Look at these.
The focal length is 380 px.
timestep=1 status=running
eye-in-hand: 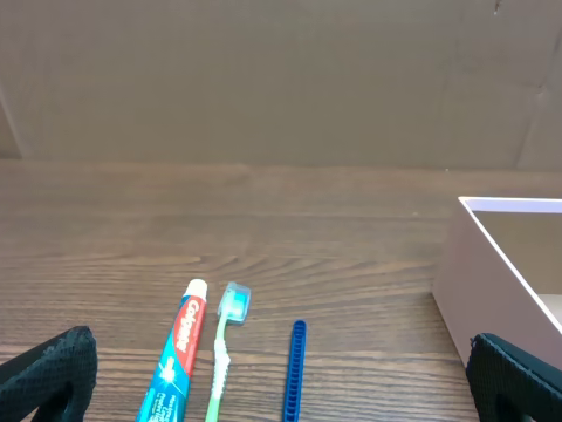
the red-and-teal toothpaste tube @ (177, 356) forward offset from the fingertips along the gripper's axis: 13 centimetres
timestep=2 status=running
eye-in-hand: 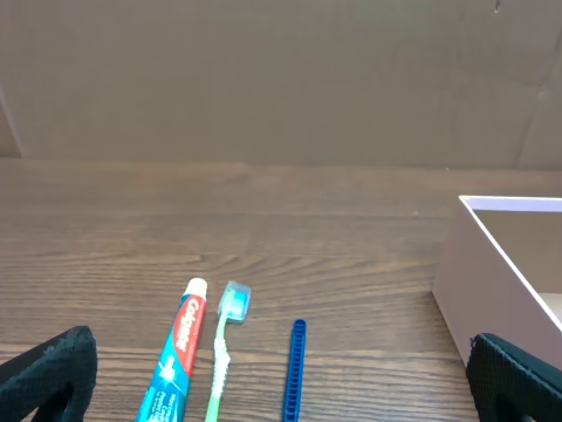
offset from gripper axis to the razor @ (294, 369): Right: 1 centimetre, then down: 15 centimetres
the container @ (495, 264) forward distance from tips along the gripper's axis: 15 centimetres
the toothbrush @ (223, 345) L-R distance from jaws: Left: 5 centimetres
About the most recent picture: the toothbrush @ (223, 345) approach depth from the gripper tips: 15 centimetres
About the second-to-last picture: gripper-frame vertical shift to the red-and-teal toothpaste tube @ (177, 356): Down: 14 centimetres
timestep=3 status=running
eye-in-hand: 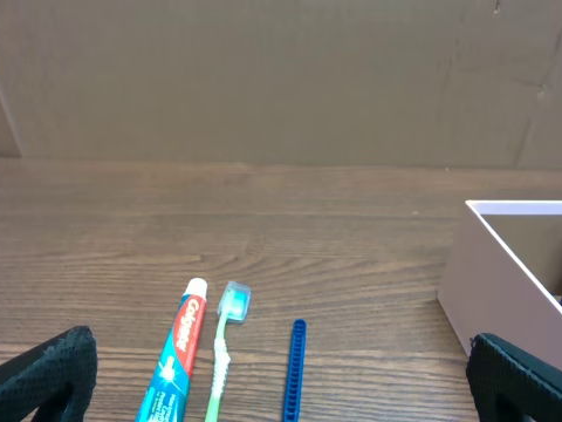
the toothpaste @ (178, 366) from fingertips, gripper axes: Left: 7 centimetres, then down: 14 centimetres, then forward: 12 centimetres
